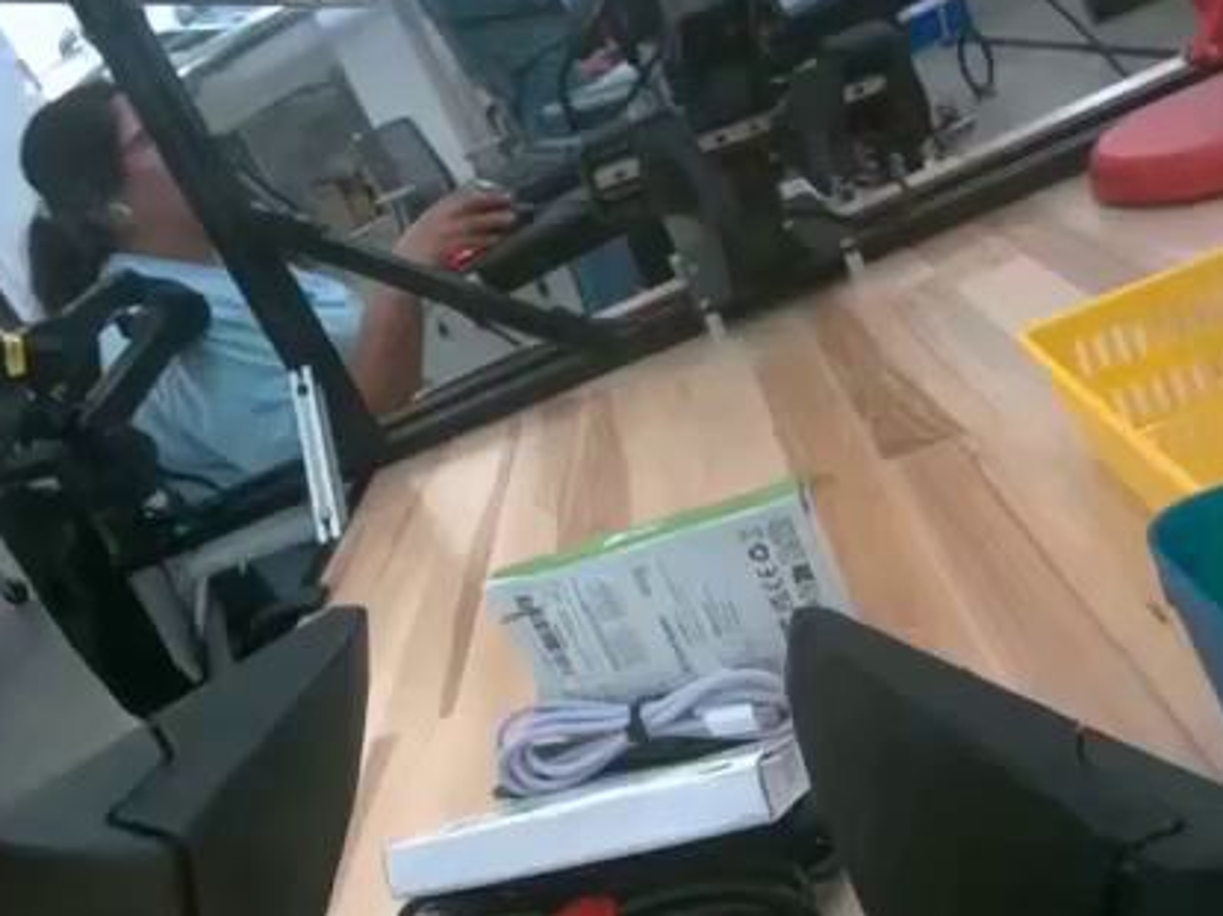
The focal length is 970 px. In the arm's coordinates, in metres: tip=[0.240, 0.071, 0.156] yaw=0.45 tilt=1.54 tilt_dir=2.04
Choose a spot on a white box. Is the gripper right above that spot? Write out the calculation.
White box: pixel (658, 605)
Going straight down, the gripper lands: below the image
Error right in the image ≈ -0.003 m
Error up in the image ≈ 0.195 m
Image right, in the arm's axes = (cos(yaw), sin(yaw)) = (cos(0.45), sin(0.45)) = (0.900, 0.435)
Image up, in the arm's axes = (-sin(yaw), cos(yaw)) = (-0.435, 0.900)
Move = error right × image right + error up × image up = -0.003 × (0.900, 0.435) + 0.195 × (-0.435, 0.900) = (-0.088, 0.174) m
New position = tip + move = (0.240, 0.071) + (-0.088, 0.174) = (0.152, 0.245) m
Distance to move = √((-0.088)² + 0.174²) = 0.195 m
Lined up (within 0.02 m)? 0.195 ≥ 0.02, so no
